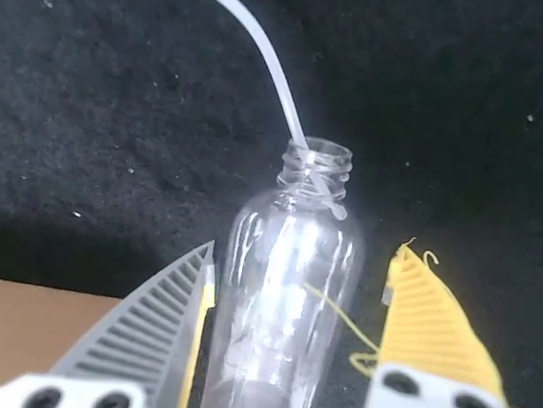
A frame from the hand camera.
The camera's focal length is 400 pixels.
Tell me how far into the scene the spot at pixel x=346, y=366 sits, measured from the camera. Use centimetres. Digits only.
=> 17.5
Tell me how far into the scene the spot at pixel x=405, y=215 sits, measured from the camera. Use centimetres. Digits only.
=> 14.5
Tell me how far into the scene the spot at pixel x=205, y=55 sits, measured from the camera. Use centimetres. Digits only.
=> 13.3
Tell me how far into the scene the spot at pixel x=140, y=283 sits, measured from the camera. Use centimetres. Digits only.
=> 16.6
Tell me how far into the scene the spot at pixel x=295, y=93 sits, measured from the camera. Use centimetres. Digits only.
=> 13.4
Tell me how far into the scene the spot at pixel x=192, y=46 sits, measured from the camera. Use centimetres. Digits only.
=> 13.2
